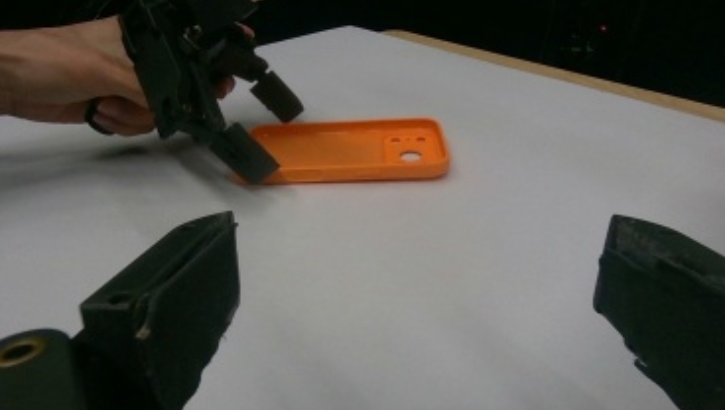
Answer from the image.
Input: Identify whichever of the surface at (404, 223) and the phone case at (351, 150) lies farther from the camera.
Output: The phone case at (351, 150)
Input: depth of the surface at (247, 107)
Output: 41.4 centimeters
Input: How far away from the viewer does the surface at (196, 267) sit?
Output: 7.3 centimeters
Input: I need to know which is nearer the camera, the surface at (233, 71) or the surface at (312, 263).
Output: The surface at (312, 263)
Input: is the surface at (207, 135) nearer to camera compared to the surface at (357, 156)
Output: Yes
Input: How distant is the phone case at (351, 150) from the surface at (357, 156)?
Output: 1.1 centimeters
